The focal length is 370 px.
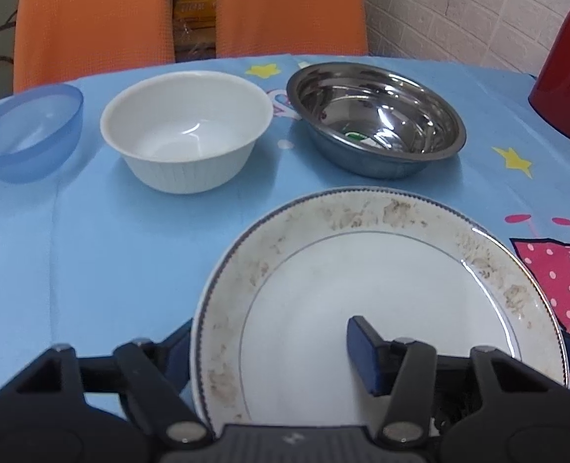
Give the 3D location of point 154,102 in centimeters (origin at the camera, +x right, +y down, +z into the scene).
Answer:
(-9.9, -9.7, 25.5)

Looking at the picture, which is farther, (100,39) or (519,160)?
(100,39)

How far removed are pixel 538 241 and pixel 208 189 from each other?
0.853ft

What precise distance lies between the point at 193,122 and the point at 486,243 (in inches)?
8.82

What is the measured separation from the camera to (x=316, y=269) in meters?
0.17

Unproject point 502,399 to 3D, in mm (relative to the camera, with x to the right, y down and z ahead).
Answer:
(47, 37, 64)

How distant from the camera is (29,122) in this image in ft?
0.84

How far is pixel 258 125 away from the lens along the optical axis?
239mm

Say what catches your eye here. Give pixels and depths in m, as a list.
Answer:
- blue plastic bowl [29,133]: 0.261 m
- table [12,262]: 0.188 m
- plate [384,301]: 0.173 m
- steel basin [377,117]: 0.300 m
- white ribbed bowl [185,131]: 0.276 m

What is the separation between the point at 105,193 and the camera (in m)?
0.23

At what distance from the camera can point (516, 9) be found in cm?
51.5

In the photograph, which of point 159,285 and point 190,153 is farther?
point 190,153

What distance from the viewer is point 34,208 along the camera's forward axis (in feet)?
0.71

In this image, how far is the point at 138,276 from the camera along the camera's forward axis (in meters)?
0.20

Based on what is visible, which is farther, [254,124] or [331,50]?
[331,50]

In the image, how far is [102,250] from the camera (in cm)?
20.5

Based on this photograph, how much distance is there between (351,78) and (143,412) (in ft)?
0.99

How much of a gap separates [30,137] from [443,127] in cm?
35.3
